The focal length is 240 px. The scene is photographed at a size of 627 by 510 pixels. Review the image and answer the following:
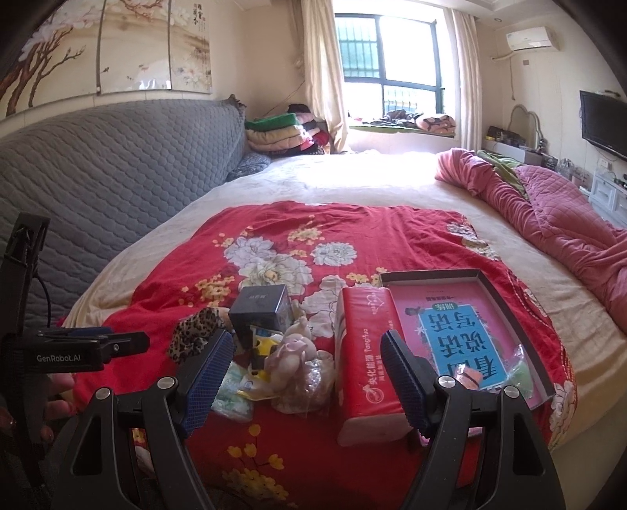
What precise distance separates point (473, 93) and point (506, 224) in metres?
2.60

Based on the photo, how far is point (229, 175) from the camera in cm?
141.5

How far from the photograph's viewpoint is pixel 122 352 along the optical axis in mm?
138

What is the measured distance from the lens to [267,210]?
76.5 centimetres

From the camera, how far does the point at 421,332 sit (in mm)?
337

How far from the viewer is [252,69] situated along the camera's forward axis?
2.13 metres

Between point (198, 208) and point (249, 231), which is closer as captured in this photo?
point (249, 231)

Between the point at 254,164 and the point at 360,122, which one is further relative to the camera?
the point at 360,122

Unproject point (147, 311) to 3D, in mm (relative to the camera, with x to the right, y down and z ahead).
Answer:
(-335, 89, 418)

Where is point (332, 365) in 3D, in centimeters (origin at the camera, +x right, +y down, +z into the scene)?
(2.8, 11.6, 27.6)

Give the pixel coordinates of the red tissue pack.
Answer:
(366, 361)

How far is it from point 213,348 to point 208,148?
145.1 centimetres

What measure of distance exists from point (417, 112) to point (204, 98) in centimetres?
305.2

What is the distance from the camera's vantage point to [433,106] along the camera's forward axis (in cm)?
274.1

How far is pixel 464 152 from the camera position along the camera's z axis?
927mm

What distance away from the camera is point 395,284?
42.4 cm

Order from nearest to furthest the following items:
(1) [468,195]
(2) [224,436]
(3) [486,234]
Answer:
(2) [224,436]
(3) [486,234]
(1) [468,195]

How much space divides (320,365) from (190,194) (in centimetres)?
110.2
